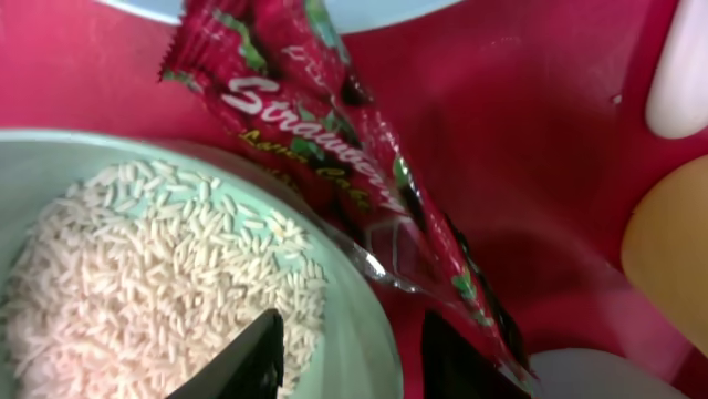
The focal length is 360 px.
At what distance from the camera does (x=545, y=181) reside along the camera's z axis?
11.4cm

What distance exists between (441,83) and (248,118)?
53mm

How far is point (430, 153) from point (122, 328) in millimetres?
106

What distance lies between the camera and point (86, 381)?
0.355 ft

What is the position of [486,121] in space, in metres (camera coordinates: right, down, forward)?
(0.038, -0.023, 0.105)

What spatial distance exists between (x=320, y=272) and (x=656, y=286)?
0.103 meters

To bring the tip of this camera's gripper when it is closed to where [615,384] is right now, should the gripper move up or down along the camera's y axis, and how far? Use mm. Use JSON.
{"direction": "down", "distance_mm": 28}

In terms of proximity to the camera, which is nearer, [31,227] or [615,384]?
[31,227]

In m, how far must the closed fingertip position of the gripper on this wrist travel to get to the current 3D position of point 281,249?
0.032

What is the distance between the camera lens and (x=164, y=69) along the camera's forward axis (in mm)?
87

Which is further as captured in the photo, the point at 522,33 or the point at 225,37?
the point at 522,33

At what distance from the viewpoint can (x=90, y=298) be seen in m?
0.103

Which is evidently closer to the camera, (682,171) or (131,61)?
(131,61)

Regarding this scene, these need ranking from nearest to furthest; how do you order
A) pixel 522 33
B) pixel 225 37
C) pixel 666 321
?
1. pixel 225 37
2. pixel 522 33
3. pixel 666 321

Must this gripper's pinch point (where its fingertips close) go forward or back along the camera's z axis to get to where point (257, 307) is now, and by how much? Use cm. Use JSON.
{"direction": "forward", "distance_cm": 1.8}

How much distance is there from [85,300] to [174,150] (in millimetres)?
57

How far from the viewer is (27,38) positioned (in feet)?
0.283

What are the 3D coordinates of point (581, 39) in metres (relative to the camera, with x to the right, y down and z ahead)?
(0.063, -0.045, 0.098)

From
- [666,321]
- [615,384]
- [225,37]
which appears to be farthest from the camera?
[666,321]

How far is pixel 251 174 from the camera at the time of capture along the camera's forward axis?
0.090 metres

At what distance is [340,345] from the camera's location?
0.112 m

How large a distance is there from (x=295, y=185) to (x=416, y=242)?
0.037 metres

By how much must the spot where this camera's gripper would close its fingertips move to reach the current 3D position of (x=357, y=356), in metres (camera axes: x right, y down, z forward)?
(0.002, 0.012, 0.010)

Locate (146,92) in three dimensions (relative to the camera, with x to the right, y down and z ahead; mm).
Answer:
(-55, -28, 93)

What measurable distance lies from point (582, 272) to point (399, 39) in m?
0.105

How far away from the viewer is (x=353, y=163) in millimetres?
89

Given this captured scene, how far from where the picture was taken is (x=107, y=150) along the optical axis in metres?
0.090
